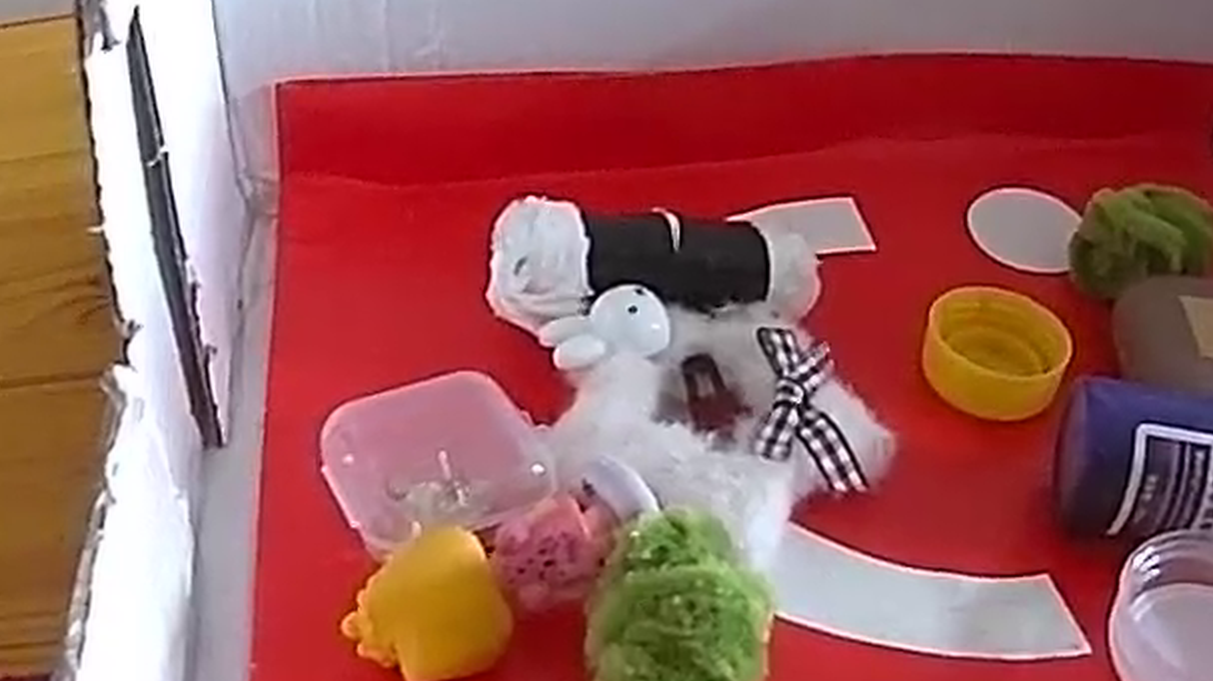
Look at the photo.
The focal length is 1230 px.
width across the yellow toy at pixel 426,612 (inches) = 0.9
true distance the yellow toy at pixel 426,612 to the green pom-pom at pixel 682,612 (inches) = 1.5
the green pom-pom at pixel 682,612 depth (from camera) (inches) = 6.2
